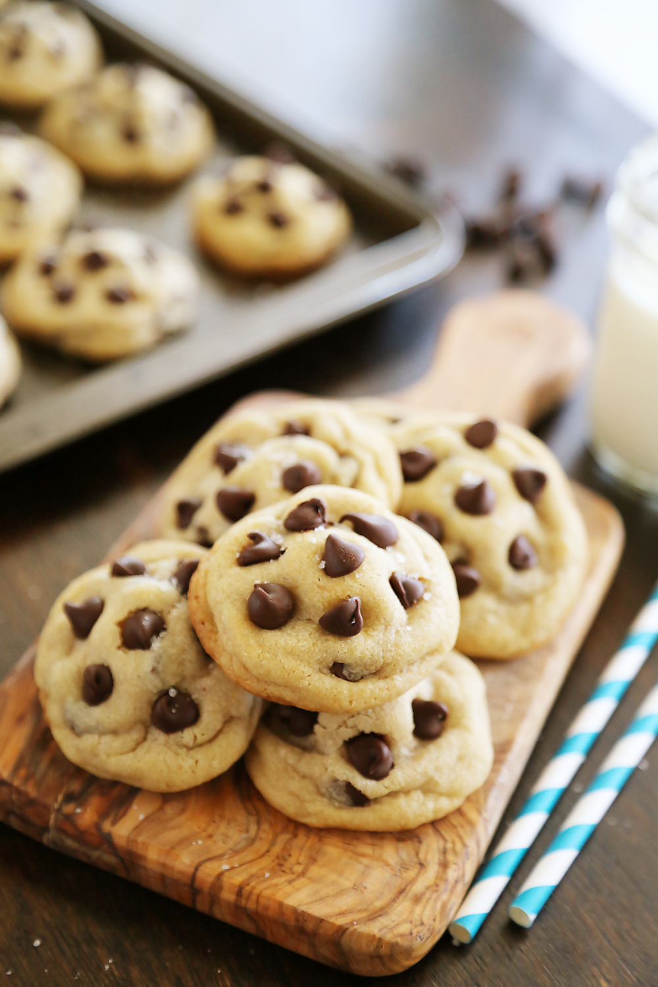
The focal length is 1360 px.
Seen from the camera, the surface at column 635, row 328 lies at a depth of forty-seven centimetres.
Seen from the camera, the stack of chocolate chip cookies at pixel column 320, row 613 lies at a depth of thirty-five centimetres.
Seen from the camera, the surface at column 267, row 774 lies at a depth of thirty-eight centimetres.
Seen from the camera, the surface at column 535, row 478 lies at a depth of forty-two centimetres.
